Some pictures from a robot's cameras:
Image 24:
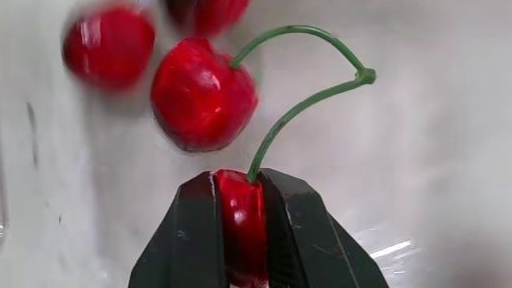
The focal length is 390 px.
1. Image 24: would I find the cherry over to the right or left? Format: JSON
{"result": "left"}
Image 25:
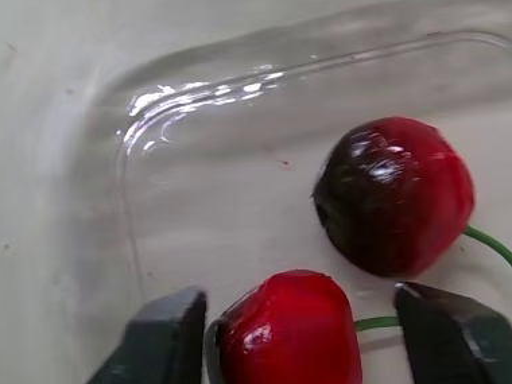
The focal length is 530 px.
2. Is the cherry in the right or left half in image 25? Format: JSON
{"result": "right"}
